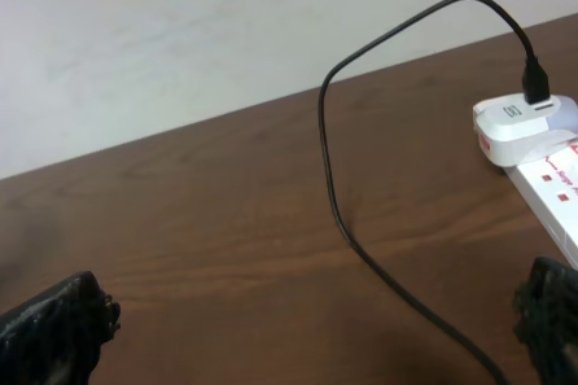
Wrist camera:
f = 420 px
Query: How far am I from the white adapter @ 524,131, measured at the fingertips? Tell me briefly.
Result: It measures 26.5 centimetres.
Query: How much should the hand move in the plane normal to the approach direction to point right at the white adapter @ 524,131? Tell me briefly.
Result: It's 15.7 centimetres right and 4.2 centimetres down.
